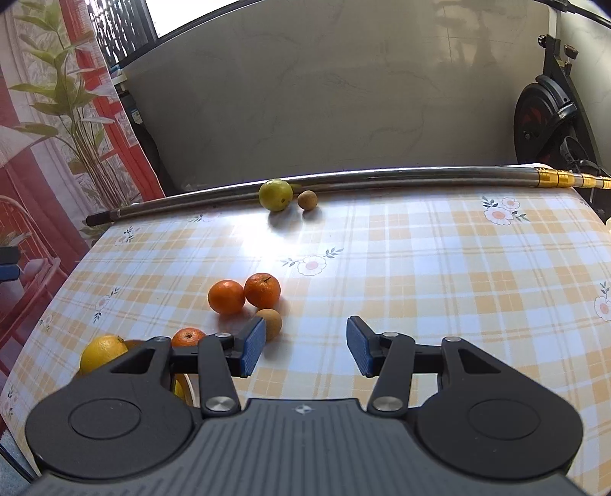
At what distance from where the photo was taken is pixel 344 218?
357mm

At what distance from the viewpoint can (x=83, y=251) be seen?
2.436 feet

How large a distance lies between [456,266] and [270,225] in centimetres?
24.3

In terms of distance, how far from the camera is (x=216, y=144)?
148.1 cm

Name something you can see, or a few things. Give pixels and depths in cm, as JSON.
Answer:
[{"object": "citrus", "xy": [276, 195], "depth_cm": 38.5}, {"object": "yellow fruit", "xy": [102, 352], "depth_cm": 20.7}, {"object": "small brown fruit", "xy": [306, 199], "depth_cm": 37.9}, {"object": "pole", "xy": [382, 179], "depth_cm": 37.9}]

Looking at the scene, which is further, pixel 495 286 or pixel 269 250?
pixel 269 250

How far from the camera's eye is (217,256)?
14.23 inches

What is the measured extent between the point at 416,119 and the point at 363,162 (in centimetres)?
35.7

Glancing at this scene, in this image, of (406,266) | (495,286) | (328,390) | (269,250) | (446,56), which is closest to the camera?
(328,390)

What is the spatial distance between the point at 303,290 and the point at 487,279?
184 mm

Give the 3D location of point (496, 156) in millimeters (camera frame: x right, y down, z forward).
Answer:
(995, -492, 1159)

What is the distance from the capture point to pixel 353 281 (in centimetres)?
27.8

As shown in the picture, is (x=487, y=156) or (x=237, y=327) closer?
(x=237, y=327)

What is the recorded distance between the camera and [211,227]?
1.380 ft

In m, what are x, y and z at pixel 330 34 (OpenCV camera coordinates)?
(0.118, -0.949, 0.978)

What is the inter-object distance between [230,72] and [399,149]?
0.928m

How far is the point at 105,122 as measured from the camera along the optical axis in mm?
738

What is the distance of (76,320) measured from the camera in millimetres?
331
